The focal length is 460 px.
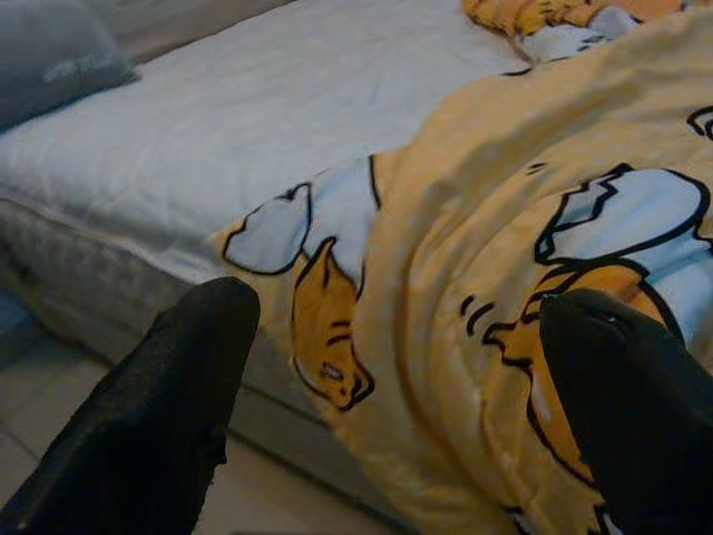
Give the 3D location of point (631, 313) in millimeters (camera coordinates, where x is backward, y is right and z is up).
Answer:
(-79, 47, -8)

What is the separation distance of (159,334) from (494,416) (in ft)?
0.99

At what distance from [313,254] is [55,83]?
836 mm

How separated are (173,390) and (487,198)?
331 mm

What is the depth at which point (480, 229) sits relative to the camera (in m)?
0.35

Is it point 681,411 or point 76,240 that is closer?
point 681,411

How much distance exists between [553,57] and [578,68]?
0.470 ft

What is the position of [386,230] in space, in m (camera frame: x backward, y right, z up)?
(-0.374, 0.021, 0.032)

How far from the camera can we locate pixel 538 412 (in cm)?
28.9

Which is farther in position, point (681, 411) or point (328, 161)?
point (328, 161)

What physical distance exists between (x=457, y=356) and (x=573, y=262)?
106mm

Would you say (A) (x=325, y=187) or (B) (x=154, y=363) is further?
(A) (x=325, y=187)

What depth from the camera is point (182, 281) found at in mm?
559

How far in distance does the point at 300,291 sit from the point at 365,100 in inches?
13.86

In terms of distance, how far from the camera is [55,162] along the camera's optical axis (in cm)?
74.1

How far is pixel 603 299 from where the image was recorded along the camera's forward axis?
0.09m

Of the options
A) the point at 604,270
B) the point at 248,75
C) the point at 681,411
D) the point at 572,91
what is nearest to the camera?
the point at 681,411

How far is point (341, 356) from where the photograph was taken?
41.3 cm

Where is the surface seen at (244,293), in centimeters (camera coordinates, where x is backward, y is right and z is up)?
(-9.8, -2.5, -0.5)

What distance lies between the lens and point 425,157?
39.0cm

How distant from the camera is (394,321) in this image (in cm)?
36.5

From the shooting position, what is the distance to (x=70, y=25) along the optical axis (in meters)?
0.93

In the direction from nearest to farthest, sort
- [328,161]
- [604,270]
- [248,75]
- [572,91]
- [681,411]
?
[681,411]
[604,270]
[572,91]
[328,161]
[248,75]
